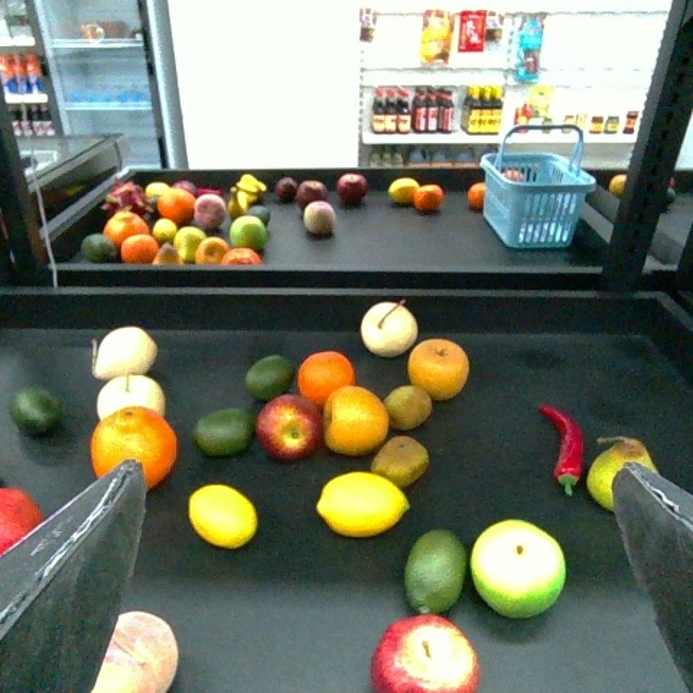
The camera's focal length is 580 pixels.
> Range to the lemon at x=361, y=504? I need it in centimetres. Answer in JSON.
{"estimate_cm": 60.3}
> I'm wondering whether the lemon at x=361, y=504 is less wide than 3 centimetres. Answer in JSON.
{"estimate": false}
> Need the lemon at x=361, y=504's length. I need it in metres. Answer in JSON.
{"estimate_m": 0.097}
